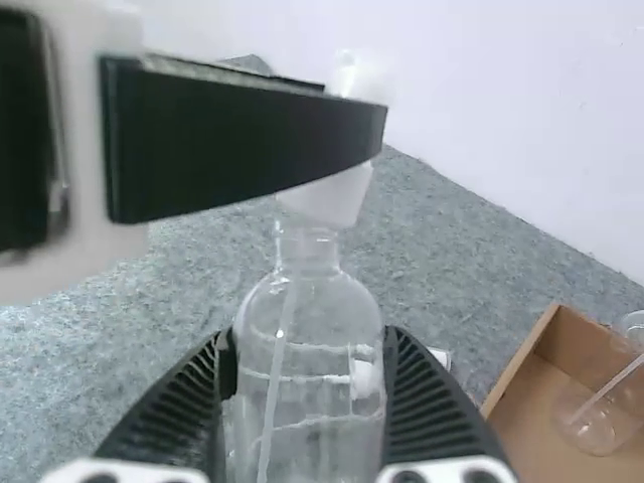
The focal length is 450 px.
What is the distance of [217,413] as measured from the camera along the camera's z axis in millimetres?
99

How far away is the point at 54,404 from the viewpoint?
0.858ft

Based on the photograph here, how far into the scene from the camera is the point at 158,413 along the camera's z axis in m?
0.09

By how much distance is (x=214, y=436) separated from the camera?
0.09 meters

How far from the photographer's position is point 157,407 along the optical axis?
0.09m

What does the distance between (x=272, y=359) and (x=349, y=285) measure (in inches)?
1.26

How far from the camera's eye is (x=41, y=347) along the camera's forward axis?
0.29 m

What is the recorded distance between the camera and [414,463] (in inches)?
3.10

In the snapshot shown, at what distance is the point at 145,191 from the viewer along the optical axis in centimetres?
6.0

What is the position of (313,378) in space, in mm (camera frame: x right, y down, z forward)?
(-5, 40, 133)

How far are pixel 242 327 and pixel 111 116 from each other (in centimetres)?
8.6

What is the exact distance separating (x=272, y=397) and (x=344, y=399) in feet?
0.07

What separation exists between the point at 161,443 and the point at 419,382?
0.06 metres

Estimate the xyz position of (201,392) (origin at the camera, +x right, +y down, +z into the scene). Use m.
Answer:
(-0.029, 0.034, 0.104)

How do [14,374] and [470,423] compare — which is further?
[14,374]

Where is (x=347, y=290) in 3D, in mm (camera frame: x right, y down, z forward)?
(5, 15, 140)

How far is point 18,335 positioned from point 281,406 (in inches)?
9.69

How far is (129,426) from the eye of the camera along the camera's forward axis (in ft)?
0.28

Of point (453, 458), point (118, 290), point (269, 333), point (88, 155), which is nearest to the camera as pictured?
point (88, 155)

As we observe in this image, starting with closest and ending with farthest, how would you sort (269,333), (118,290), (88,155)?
(88,155) → (269,333) → (118,290)

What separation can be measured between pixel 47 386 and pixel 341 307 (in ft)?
0.74

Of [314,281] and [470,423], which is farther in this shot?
[314,281]
